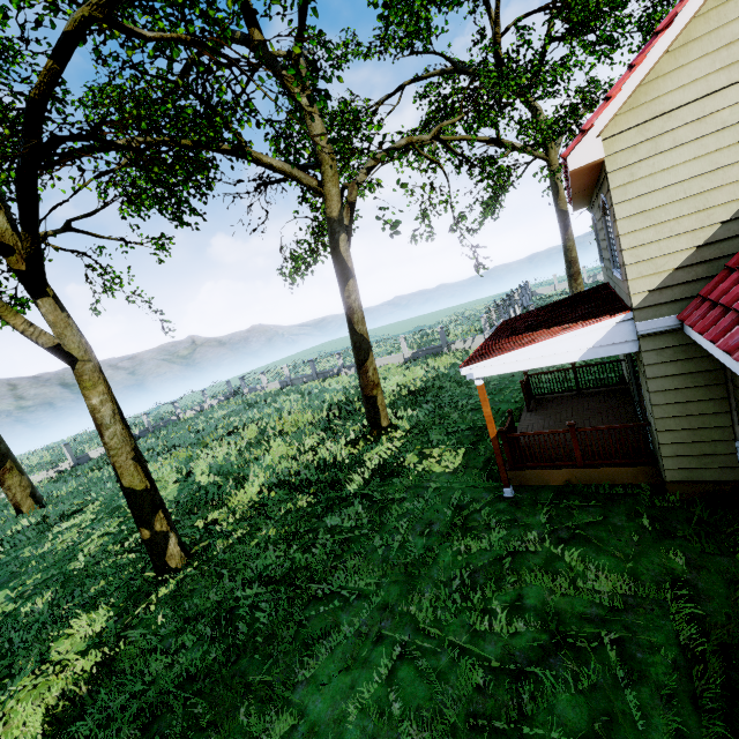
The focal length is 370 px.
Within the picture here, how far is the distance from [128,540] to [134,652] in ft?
19.9

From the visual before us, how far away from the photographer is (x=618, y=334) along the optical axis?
257 inches

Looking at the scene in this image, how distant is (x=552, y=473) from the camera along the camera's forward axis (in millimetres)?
8289

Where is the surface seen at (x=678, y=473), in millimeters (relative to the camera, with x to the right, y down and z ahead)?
(5554, 1879, 6645)

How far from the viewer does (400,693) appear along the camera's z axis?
492 cm

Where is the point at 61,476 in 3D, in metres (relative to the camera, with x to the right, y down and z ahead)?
(-22.29, 7.74, 26.77)

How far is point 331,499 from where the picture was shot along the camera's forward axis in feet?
35.3

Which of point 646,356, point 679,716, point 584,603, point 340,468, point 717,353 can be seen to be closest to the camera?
point 679,716

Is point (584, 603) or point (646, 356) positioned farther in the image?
point (646, 356)

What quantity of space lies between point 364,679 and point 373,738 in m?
0.77

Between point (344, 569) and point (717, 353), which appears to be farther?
point (344, 569)

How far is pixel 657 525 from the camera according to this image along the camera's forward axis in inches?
246

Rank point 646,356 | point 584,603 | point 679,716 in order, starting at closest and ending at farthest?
point 679,716 → point 584,603 → point 646,356

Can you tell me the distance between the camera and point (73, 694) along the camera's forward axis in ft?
21.0

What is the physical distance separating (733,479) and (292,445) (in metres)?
14.5

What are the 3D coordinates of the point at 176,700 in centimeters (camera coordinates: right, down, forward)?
(-307, 525, 586)

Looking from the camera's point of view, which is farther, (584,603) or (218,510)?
(218,510)

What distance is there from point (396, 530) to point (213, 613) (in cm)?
411

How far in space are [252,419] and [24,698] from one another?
1747 cm

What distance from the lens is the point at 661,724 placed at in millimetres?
3826

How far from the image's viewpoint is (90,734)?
5727 mm

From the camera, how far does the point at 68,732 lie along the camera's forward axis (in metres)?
5.89

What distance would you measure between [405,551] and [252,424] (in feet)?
53.0
